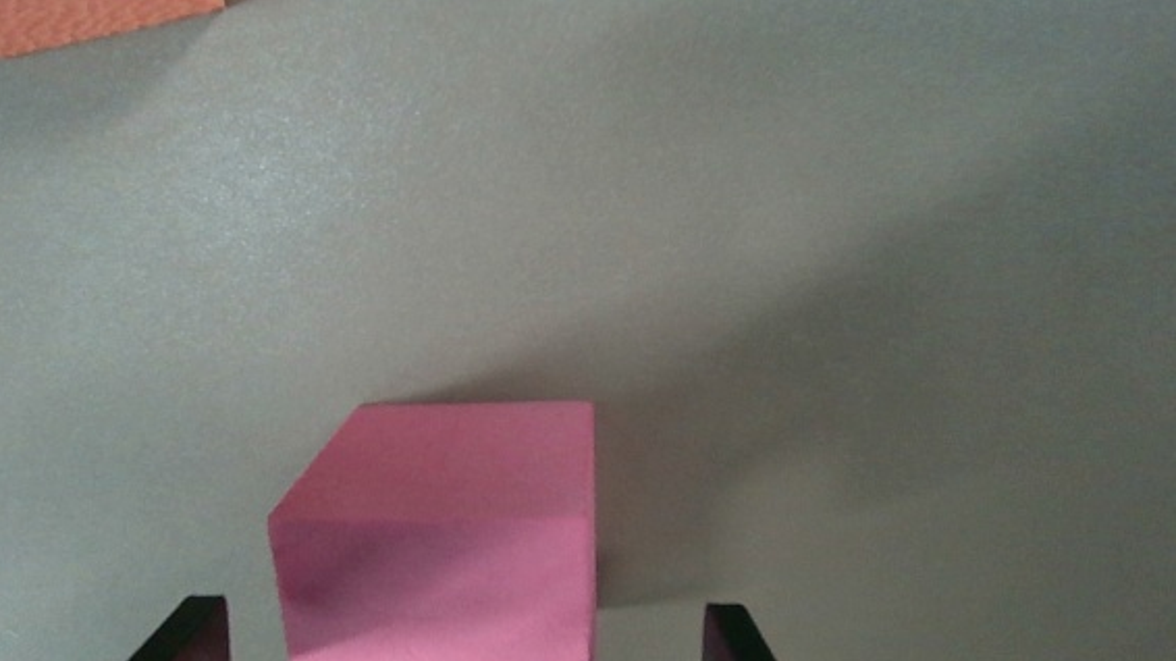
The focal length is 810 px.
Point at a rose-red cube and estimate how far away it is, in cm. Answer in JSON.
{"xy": [443, 632], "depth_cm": 15.1}
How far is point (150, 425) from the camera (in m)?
0.213
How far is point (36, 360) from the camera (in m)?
0.211
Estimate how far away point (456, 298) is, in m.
0.195
